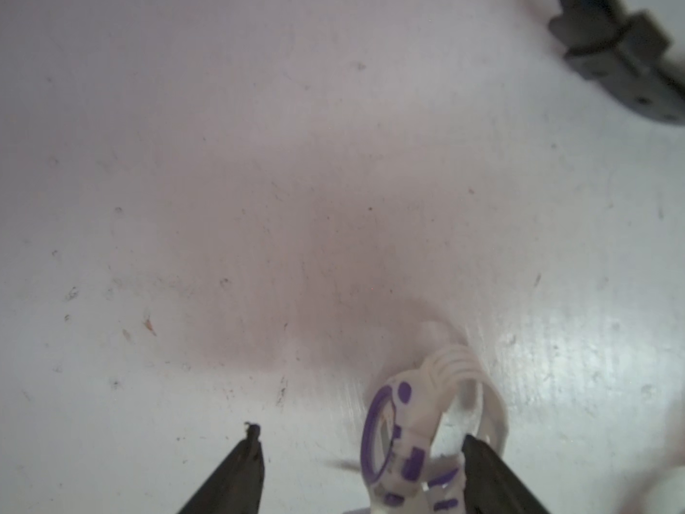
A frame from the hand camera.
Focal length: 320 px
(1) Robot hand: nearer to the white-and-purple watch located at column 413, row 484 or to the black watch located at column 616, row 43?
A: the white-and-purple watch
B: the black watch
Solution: A
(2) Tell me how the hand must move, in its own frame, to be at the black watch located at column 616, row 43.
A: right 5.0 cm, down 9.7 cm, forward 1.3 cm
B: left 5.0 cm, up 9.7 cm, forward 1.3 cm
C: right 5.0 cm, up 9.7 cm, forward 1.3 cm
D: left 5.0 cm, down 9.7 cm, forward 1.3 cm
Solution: C
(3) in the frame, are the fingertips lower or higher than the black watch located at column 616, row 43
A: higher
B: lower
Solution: B
